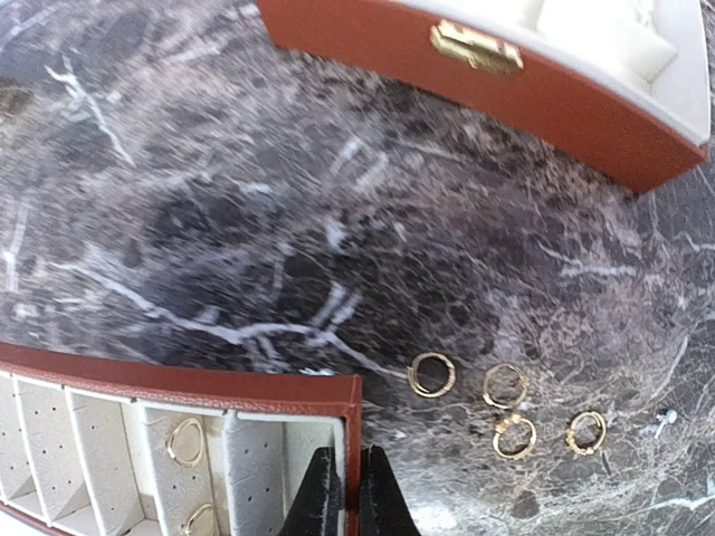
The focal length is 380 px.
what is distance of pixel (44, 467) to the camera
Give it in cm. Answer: 10.0 centimeters.
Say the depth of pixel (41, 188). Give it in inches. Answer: 8.1 inches.
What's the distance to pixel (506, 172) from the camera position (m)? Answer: 0.176 meters.
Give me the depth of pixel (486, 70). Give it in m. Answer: 0.146 meters.
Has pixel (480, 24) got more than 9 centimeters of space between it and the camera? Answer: Yes.
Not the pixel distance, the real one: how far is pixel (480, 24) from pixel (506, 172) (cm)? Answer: 7.6 centimeters.
